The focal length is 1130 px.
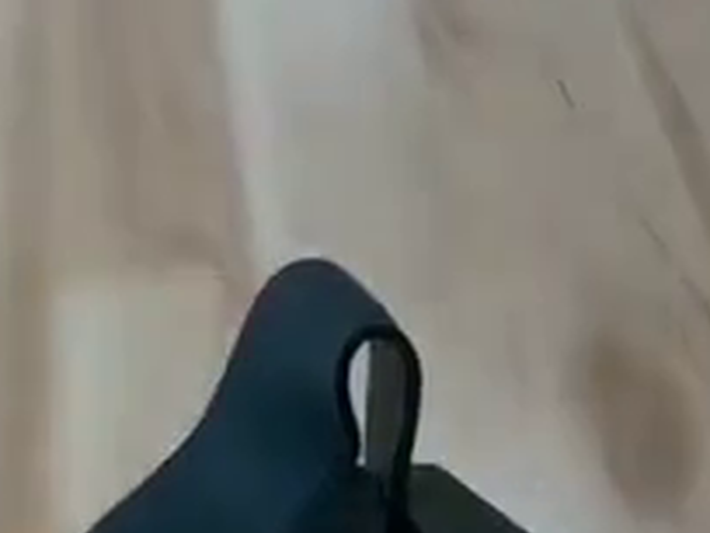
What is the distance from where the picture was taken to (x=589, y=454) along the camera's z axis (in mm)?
202

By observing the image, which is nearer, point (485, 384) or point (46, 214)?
point (485, 384)

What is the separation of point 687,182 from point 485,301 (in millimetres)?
48

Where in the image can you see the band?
(377, 377)

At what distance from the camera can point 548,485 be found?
20.0cm

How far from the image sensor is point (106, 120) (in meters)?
0.263

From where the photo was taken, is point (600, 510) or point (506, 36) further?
point (506, 36)

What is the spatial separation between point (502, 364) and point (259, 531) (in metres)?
0.116

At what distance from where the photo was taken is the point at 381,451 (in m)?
0.105

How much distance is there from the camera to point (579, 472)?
20.1 cm

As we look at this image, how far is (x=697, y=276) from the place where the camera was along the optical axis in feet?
0.717

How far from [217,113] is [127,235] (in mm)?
37

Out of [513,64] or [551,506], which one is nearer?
[551,506]

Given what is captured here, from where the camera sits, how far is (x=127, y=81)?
269 millimetres

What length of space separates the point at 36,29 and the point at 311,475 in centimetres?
21.1

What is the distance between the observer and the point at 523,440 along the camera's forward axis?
8.09 inches

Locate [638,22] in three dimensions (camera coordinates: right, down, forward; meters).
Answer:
(0.062, -0.053, 0.255)

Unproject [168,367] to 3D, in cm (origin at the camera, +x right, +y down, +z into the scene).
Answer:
(-3.8, 2.0, 22.5)
